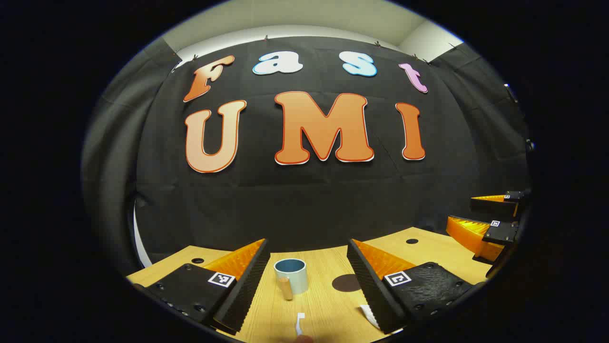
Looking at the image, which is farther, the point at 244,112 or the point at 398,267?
the point at 244,112

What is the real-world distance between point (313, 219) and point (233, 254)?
48.5cm

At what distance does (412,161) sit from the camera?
0.575 metres

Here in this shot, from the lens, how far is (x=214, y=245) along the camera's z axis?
54.3 centimetres

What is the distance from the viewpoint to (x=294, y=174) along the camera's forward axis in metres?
0.559

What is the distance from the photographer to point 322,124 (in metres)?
0.556

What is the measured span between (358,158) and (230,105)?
1.954 ft

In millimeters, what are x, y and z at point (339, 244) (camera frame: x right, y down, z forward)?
(154, 338, 572)

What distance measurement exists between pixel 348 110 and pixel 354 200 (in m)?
0.414

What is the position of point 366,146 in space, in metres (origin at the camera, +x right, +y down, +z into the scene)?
(0.248, -0.126, 0.562)

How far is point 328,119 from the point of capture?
21.91 inches

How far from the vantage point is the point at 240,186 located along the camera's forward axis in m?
0.549

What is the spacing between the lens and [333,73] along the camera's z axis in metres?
0.557

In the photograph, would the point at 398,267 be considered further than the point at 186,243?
No

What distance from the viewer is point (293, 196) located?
0.559 meters

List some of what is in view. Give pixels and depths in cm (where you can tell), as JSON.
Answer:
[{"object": "cup", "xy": [291, 275], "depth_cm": 30.7}, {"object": "dark round coaster", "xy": [346, 283], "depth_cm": 35.9}, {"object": "white toothbrush", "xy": [297, 327]}, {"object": "wooden desktop", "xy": [328, 309]}]

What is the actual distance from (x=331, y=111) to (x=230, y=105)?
434mm
